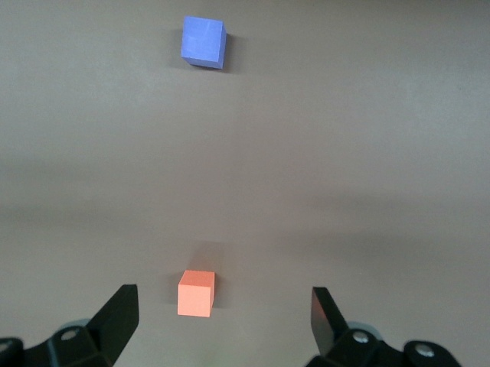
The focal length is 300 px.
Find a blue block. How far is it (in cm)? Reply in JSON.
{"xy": [203, 34], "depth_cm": 45.2}
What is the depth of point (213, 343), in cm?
63.2
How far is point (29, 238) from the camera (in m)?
0.589
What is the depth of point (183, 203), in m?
0.568
